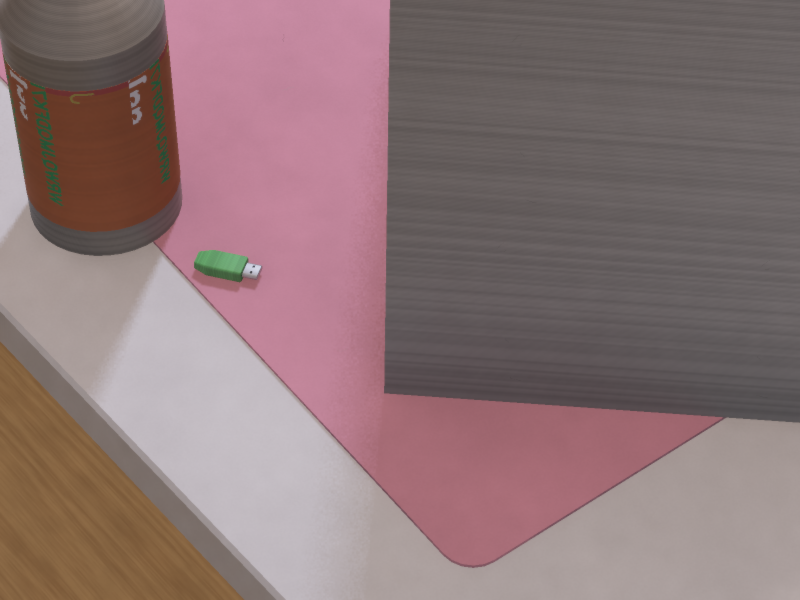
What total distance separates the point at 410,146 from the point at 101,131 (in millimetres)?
163

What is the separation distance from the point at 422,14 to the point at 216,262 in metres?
0.221

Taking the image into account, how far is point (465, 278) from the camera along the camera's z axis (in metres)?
0.741

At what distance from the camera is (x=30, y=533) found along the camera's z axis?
6.070 ft

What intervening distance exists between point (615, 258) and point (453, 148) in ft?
0.266

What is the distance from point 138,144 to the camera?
81.0cm

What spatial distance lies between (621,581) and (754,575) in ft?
0.169

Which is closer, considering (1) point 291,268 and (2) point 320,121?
(1) point 291,268

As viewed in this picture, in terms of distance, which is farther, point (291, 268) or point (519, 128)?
point (291, 268)

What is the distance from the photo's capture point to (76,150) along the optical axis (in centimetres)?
80.2

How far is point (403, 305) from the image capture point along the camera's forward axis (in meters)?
0.755

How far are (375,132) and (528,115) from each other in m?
0.235

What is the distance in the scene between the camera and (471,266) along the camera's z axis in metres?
0.736

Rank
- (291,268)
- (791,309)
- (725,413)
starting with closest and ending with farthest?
(791,309) < (725,413) < (291,268)

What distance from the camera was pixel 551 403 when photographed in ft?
2.595

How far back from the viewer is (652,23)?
64.5cm

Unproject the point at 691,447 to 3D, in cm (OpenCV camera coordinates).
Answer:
(11.9, 6.0, 77.9)

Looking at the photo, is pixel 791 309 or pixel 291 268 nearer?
pixel 791 309

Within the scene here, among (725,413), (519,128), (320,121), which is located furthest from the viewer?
(320,121)

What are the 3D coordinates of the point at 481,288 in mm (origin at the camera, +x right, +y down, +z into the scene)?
(32, -4, 745)

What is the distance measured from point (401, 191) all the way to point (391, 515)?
132 mm

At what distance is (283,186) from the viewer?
2.886ft

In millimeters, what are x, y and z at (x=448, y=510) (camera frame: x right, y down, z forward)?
(19, 83, 754)
